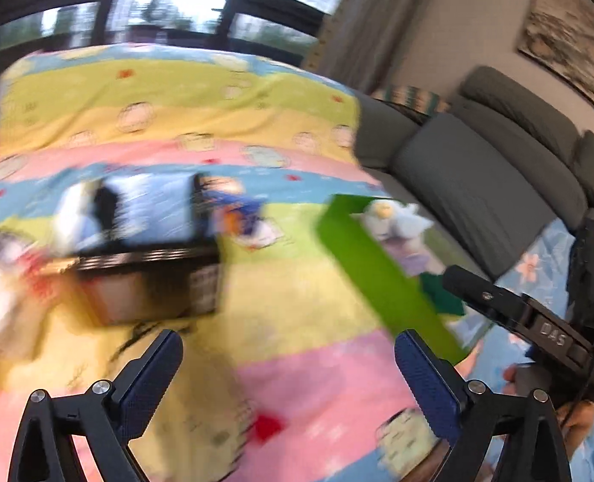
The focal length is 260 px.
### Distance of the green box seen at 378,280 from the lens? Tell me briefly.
Somewhere near 30.2cm.

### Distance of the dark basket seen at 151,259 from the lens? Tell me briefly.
Somewhere near 16.1cm.

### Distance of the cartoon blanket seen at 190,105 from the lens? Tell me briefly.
Somewhere near 50.0cm.

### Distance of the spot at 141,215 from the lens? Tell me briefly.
Somewhere near 18.2cm.

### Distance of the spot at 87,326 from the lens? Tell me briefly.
Somewhere near 16.8cm.

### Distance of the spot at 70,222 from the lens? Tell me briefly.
Somewhere near 15.2cm.

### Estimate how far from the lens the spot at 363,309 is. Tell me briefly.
31.7cm from the camera.

